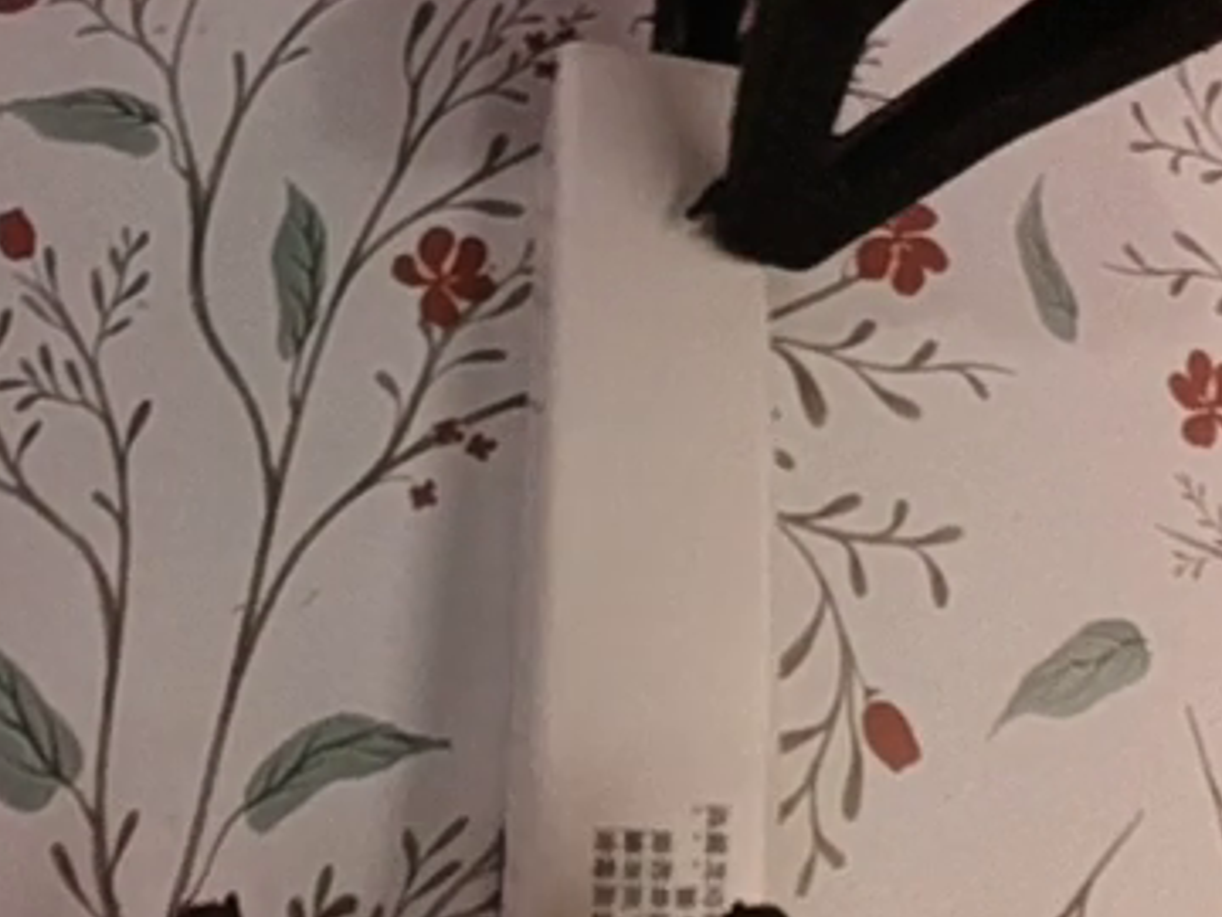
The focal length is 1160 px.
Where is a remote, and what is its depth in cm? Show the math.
Position in the image: (639, 596)
Endpoints: (536, 622), (769, 637)
Apparent size = √((769 − 536)² + (637 − 622)²) = 233 px
Real size ≈ 2.7 cm
Depth = focal length × real size / apparent size = 1160 × 2.7 / 233 = 13.4 cm
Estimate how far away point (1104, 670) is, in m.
0.152
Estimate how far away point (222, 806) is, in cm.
13.7
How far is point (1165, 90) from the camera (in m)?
0.200
